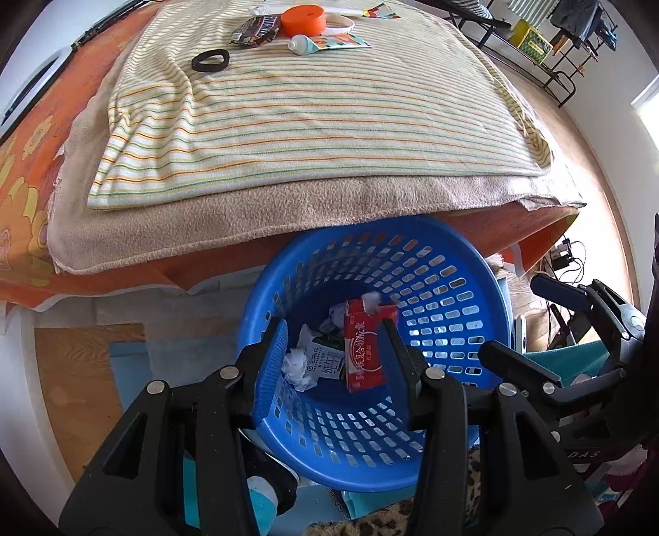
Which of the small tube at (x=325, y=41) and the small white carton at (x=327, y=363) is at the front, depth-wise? small tube
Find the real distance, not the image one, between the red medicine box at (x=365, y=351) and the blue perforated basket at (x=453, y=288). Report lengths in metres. 0.150
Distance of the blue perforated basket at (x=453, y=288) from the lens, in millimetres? 260
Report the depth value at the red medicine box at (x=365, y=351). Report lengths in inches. 13.2
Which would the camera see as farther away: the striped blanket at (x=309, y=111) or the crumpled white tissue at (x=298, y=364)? crumpled white tissue
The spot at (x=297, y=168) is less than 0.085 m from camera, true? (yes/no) No.
